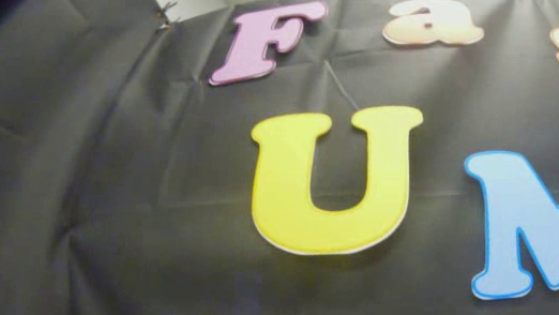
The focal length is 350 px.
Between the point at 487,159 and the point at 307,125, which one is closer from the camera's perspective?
the point at 487,159

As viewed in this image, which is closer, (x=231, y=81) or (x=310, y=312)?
(x=310, y=312)

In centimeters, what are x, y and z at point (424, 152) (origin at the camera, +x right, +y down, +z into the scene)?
(28.0, -1.8, 63.4)

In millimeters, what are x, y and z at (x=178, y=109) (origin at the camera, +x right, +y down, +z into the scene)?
(-291, -163, 931)

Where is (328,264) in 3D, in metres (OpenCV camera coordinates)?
(0.083, 0.214, 0.577)

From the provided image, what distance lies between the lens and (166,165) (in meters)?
0.820

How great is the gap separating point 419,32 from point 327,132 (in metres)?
0.435

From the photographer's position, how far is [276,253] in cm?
61.3

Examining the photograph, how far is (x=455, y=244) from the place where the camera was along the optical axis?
520mm

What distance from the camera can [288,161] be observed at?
703 mm

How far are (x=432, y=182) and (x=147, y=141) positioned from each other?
28.45 inches

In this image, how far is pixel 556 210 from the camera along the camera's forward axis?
0.485m

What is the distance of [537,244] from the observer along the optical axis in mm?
465

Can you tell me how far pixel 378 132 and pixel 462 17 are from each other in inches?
21.29

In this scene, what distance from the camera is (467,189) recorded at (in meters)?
0.568

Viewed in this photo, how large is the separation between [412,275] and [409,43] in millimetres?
660

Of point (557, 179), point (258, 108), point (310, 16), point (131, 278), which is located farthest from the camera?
point (310, 16)

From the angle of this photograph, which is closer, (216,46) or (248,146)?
(248,146)

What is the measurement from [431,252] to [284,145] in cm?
38.6

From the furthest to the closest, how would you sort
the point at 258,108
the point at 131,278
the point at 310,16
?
the point at 310,16
the point at 258,108
the point at 131,278

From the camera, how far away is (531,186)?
527 millimetres

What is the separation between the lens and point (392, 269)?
53.6 centimetres

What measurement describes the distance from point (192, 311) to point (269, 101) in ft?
1.781
